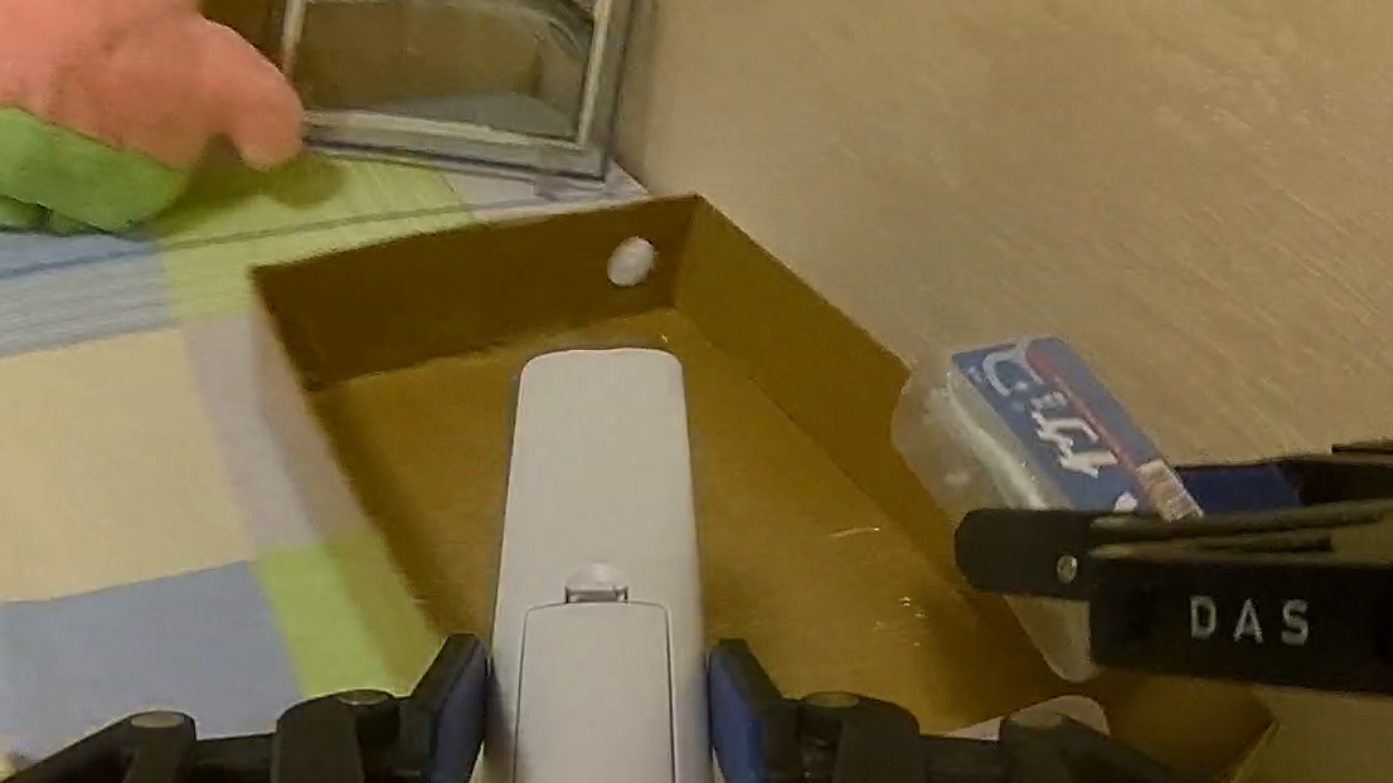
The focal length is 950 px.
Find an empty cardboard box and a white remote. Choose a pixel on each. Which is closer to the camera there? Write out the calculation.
Empty cardboard box: at (490, 298), depth ≈ 39.9 cm
White remote: at (597, 538), depth ≈ 17.3 cm
Comparison: 17.3 < 39.9
Answer: white remote
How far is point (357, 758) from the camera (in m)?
0.089
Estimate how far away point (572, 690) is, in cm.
14.6
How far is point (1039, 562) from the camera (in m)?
0.174
